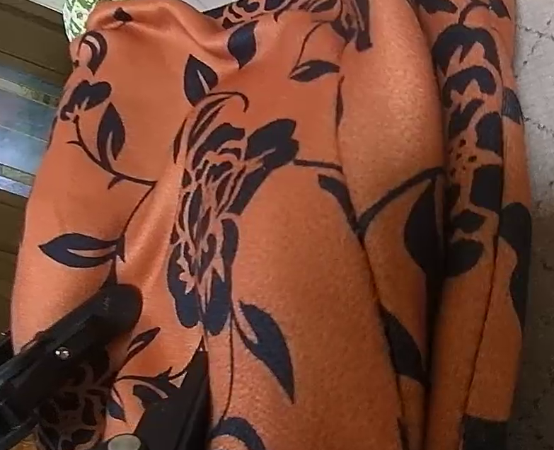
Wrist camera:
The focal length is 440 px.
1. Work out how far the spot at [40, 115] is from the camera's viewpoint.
It's about 1059 mm away.
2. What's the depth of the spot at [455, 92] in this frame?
88 mm from the camera.
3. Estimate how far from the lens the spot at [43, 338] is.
That's 131 mm.
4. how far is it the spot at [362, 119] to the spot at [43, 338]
Best guess: 125 mm.
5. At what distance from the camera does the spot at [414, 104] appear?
The camera is 78 mm from the spot at [414, 104].
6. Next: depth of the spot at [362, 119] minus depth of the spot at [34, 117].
Something like -966 mm.
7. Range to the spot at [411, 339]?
68 mm.
